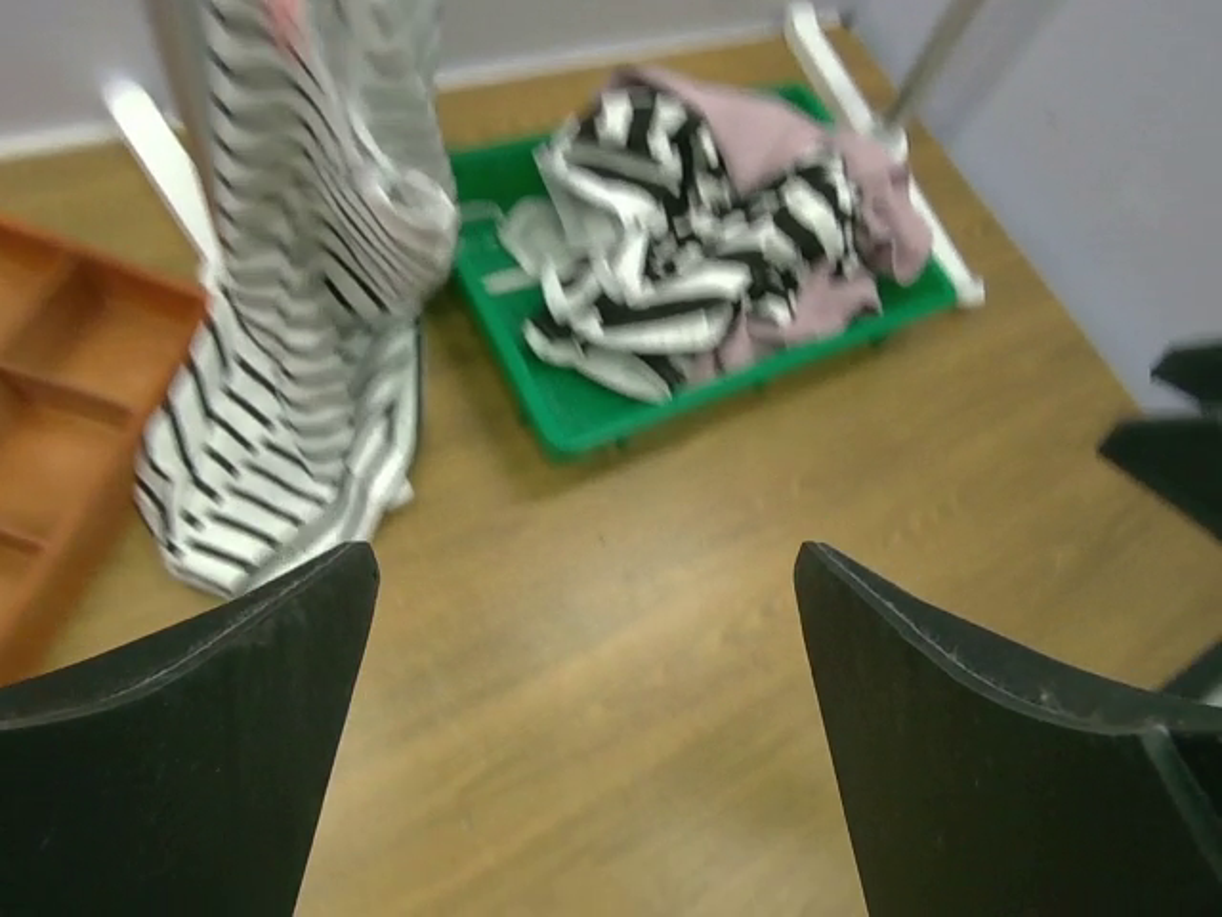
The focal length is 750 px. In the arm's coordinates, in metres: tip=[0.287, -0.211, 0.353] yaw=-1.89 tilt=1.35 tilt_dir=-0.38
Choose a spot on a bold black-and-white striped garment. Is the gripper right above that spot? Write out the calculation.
Bold black-and-white striped garment: pixel (707, 256)
Where the gripper would land: (467, 747)
Gap right in the image ≈ 0.129 m
Gap up in the image ≈ 0.313 m
Image right, in the arm's axes = (cos(yaw), sin(yaw)) = (cos(-1.89), sin(-1.89)) = (-0.314, -0.949)
Image up, in the arm's axes = (-sin(yaw), cos(yaw)) = (0.949, -0.314)
Move = gap right × image right + gap up × image up = 0.129 × (-0.314, -0.949) + 0.313 × (0.949, -0.314) = (0.257, -0.221) m
Target = tip + move = (0.287, -0.211) + (0.257, -0.221) = (0.544, -0.432) m
Distance to move = √(0.257² + (-0.221)²) = 0.339 m
Lined up (within 0.02 m)? 0.339 ≥ 0.02, so no
